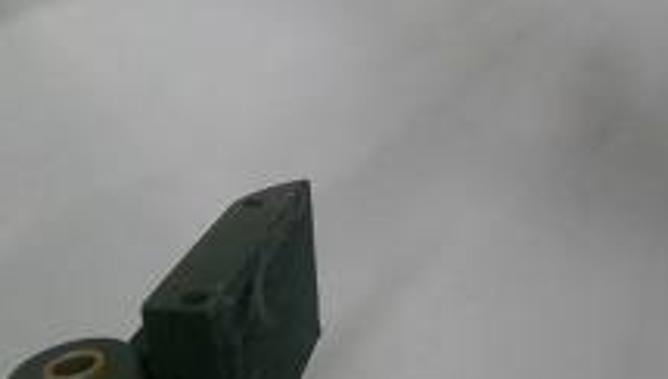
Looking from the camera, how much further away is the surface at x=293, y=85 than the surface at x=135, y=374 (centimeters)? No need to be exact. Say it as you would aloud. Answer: twelve centimetres
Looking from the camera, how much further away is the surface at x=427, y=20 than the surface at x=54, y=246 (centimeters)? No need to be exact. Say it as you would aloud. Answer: seven centimetres
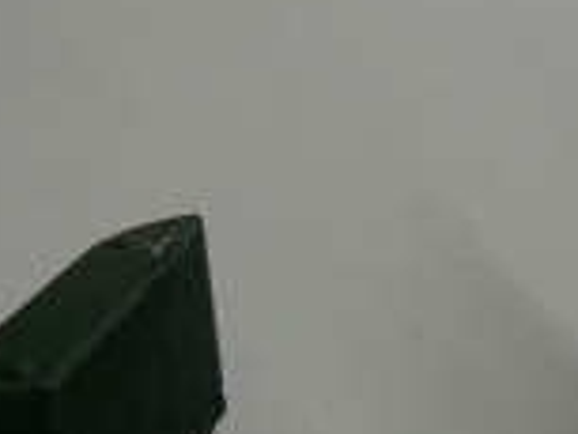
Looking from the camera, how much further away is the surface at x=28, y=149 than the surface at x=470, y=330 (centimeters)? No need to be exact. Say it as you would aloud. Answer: six centimetres
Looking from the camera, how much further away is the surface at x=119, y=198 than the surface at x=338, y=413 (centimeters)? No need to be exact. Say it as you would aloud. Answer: four centimetres
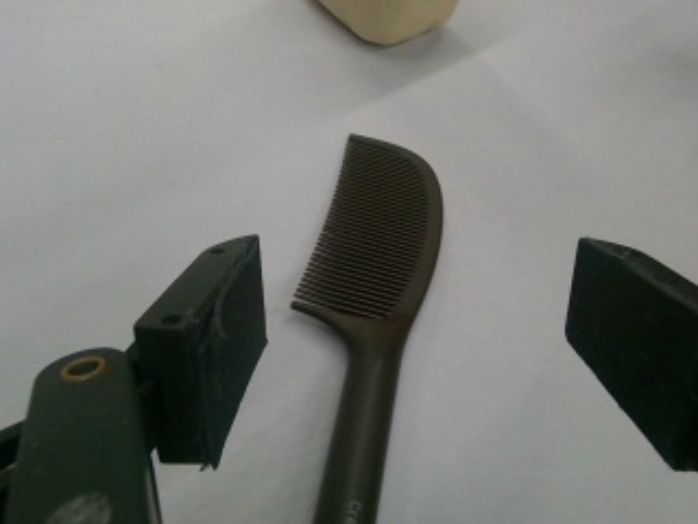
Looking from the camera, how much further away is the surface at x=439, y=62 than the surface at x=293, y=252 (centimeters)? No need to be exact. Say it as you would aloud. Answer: nine centimetres
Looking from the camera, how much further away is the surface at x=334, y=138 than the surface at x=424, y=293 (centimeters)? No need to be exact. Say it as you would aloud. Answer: four centimetres
